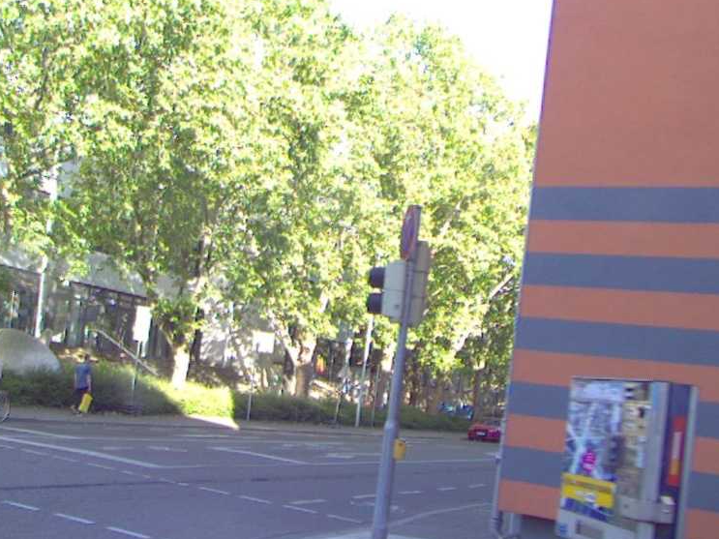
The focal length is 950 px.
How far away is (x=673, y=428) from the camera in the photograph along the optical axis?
532 centimetres

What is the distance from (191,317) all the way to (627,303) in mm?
27284

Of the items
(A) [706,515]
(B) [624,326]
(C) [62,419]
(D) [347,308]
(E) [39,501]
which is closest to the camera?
(A) [706,515]

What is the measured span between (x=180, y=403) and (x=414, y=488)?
55.2ft

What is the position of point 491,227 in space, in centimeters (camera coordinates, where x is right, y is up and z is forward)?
(634, 184, 4864)

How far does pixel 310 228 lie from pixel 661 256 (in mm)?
38156

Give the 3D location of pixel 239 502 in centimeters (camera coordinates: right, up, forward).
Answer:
(-162, -302, 1254)

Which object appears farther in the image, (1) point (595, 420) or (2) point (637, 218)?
(2) point (637, 218)

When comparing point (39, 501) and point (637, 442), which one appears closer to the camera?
point (637, 442)

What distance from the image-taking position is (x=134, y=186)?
3346 centimetres

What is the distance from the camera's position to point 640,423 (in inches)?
222

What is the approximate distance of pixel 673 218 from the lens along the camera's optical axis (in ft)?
27.7

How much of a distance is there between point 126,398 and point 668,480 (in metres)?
27.1

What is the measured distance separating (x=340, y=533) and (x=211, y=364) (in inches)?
1718

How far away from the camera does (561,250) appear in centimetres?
875

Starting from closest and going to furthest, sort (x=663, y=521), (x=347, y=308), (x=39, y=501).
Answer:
(x=663, y=521) < (x=39, y=501) < (x=347, y=308)

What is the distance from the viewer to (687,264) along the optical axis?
8322 mm

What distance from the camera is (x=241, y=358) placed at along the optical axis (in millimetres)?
53649

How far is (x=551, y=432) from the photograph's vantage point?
28.0 ft

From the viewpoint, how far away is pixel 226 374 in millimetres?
51946

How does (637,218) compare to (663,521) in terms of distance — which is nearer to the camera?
(663,521)

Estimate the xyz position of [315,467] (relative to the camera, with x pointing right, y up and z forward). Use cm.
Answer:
(-95, -404, 1993)

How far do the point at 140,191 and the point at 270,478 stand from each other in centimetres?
1900
